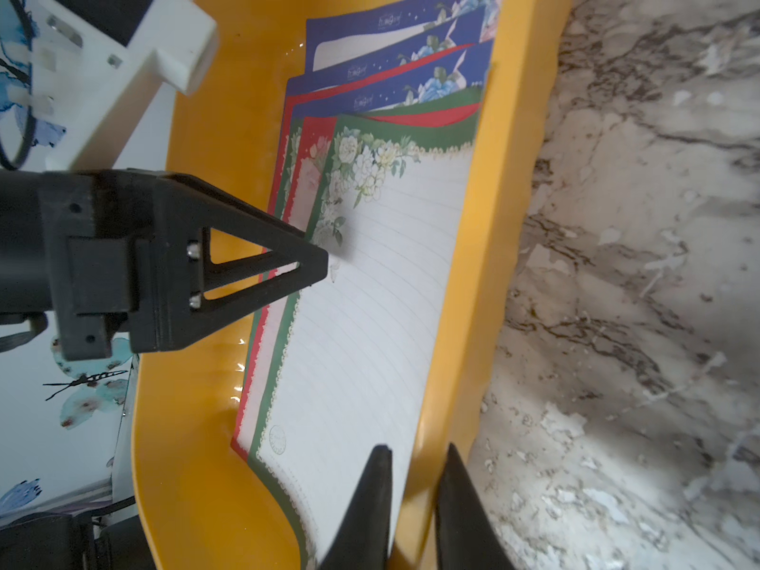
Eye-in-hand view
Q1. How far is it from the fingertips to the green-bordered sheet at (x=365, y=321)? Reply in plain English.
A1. Distance from the claw tips to the green-bordered sheet at (x=365, y=321) is estimated at 9.0 cm.

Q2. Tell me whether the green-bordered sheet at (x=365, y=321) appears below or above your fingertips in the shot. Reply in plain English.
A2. In the shot, the green-bordered sheet at (x=365, y=321) is above the fingertips.

